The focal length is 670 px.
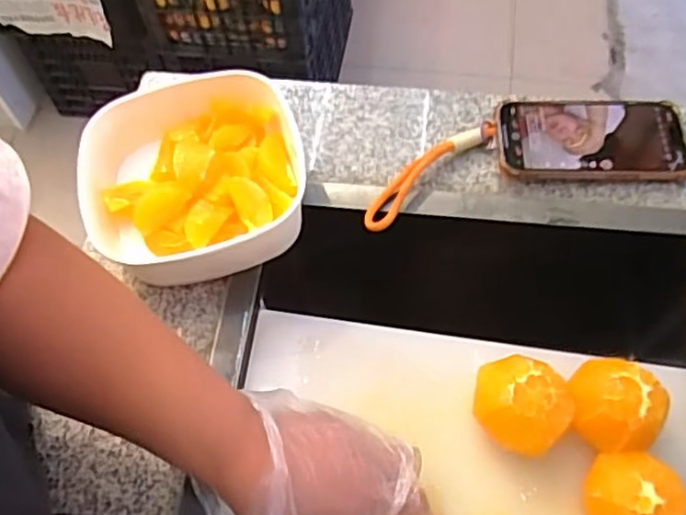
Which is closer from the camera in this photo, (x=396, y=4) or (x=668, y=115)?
(x=668, y=115)

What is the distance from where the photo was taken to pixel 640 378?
0.442m

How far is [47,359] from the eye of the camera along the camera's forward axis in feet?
1.102

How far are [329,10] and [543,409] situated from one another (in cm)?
123.9

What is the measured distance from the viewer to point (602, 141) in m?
0.536

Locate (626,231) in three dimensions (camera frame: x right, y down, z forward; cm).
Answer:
(21.8, -2.0, 51.3)

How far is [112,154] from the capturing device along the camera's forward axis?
55.7 cm

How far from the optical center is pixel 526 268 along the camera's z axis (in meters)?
0.575

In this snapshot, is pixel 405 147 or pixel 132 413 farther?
pixel 405 147

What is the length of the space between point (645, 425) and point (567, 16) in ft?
5.451

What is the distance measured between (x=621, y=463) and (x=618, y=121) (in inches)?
10.67

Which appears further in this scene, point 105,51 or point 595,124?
point 105,51

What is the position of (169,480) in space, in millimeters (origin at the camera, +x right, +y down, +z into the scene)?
(-115, 148, 444)

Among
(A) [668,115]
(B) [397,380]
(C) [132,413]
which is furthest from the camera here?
(A) [668,115]

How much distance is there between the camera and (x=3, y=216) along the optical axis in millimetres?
313

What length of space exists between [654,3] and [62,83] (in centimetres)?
156.8

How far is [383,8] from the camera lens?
195.3 cm

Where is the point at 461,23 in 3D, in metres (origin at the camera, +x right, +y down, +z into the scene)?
(0.342, -0.678, 1.934)

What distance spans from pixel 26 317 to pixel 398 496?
22.2cm

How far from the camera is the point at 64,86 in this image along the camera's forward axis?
155.2cm

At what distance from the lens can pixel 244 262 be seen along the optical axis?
19.56 inches

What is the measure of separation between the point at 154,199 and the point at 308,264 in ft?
0.488

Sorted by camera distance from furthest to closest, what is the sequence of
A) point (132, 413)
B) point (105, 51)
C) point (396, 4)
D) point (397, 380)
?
point (396, 4)
point (105, 51)
point (397, 380)
point (132, 413)
